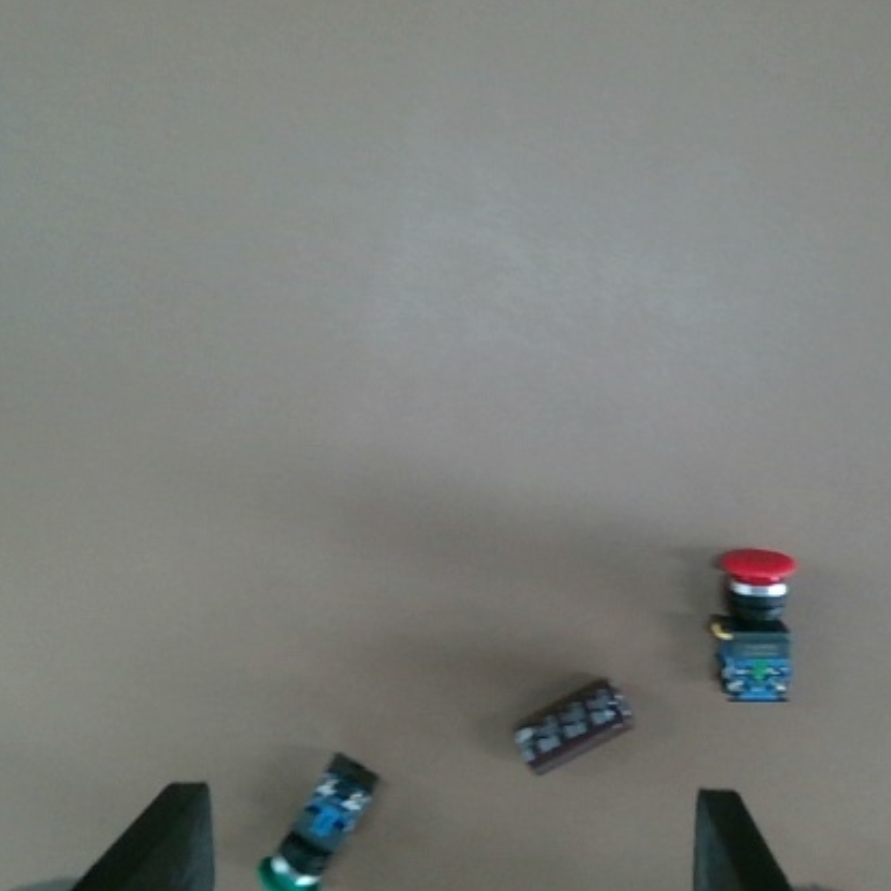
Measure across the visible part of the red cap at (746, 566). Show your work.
Physical span ≈ 3.8 cm
Edge pixels: (719, 563), (792, 571)
Apparent span = sqrt((792 - 719)^2 + (571 - 563)^2) = 73 px
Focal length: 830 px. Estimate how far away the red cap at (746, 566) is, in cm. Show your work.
Depth = focal length * physical span / apparent span = 830 * 3.8 / 73 = 43.2 cm
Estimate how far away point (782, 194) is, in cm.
43.5
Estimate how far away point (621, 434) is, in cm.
45.7
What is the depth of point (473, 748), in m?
0.49
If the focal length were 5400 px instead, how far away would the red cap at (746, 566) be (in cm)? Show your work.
Depth = focal length * physical span / apparent span = 5400 * 3.8 / 73 = 281.1 cm
